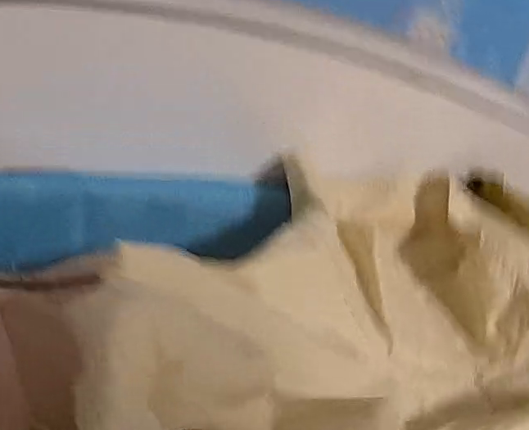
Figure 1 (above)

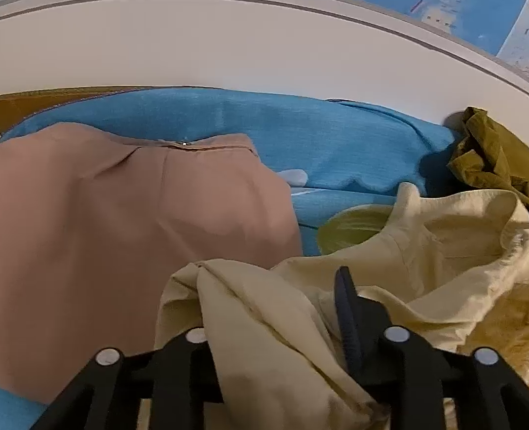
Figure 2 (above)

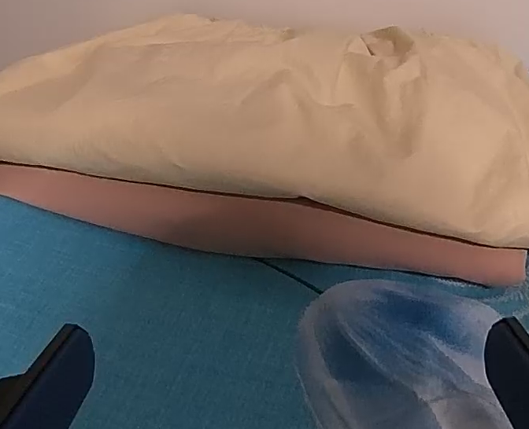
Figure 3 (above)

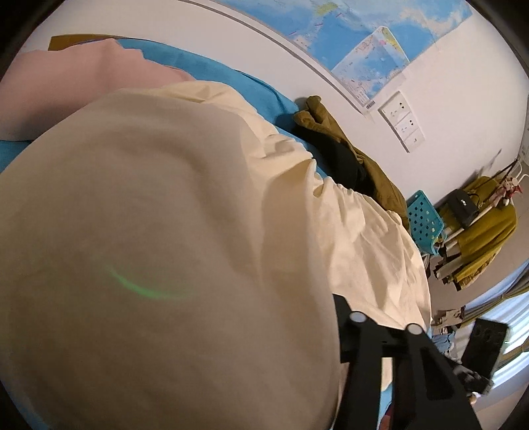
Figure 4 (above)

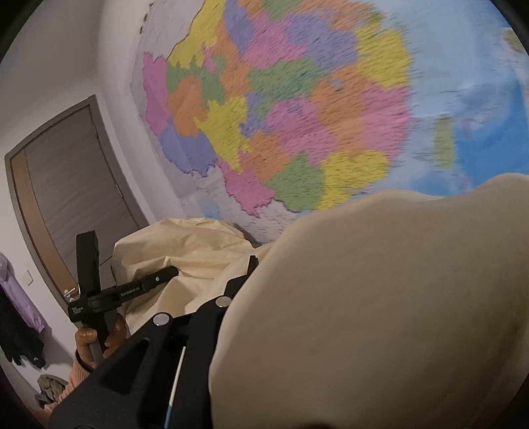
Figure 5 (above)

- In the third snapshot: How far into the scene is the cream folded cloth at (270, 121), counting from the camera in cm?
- approx. 24.2 centimeters
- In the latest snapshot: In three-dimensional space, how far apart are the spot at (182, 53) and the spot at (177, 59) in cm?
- approx. 1.8 centimeters
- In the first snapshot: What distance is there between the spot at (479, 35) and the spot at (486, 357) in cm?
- approx. 17.5 centimeters
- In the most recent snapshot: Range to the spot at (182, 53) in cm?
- approx. 23.1 centimeters
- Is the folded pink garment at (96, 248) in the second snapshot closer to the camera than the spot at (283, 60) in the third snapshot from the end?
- yes
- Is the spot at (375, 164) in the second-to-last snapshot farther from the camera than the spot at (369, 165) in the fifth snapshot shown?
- yes
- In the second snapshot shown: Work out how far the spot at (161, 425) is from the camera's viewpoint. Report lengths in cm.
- approx. 5.1 centimeters
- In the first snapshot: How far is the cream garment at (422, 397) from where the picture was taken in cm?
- approx. 21.3 centimeters
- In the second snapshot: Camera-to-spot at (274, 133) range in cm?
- approx. 28.0 centimeters
